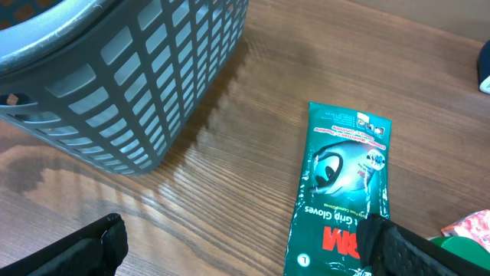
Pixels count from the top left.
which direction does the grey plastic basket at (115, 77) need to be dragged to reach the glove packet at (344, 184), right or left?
right
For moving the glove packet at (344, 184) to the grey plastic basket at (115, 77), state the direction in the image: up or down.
up
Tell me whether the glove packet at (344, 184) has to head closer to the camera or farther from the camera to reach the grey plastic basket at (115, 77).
closer
